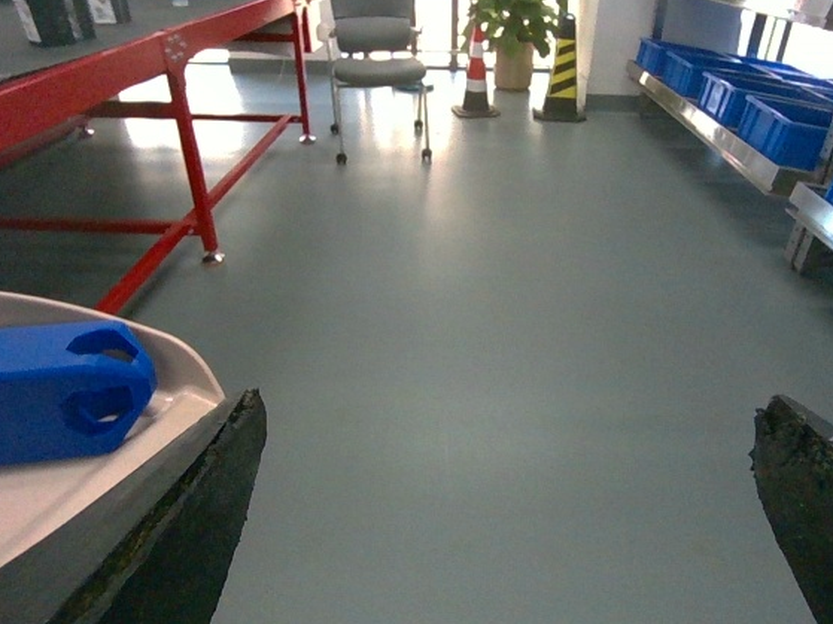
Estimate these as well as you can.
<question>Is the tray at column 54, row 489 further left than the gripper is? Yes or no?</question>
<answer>yes</answer>
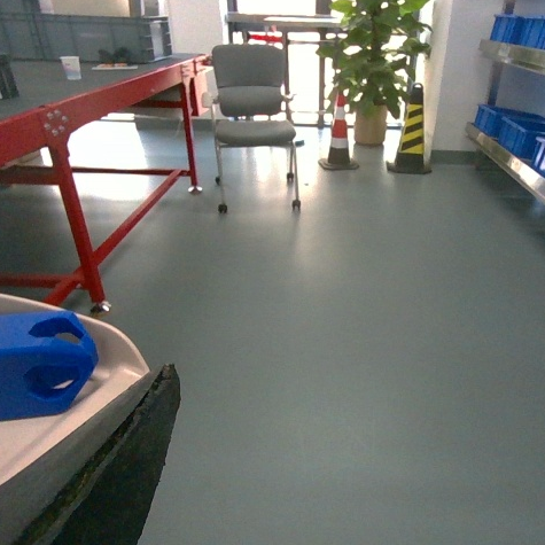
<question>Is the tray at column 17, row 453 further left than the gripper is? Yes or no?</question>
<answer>yes</answer>
